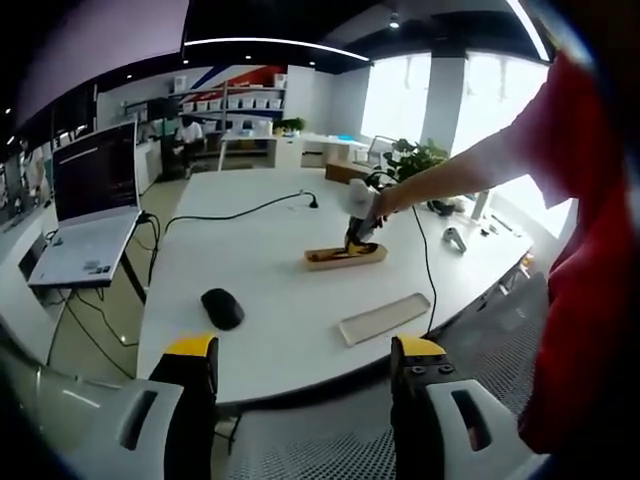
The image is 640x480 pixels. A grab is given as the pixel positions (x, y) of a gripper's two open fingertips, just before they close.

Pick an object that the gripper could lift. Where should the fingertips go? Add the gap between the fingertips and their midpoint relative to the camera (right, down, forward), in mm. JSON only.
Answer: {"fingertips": [[204, 320], [239, 299]], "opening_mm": 86, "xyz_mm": [-174, 130, 370]}

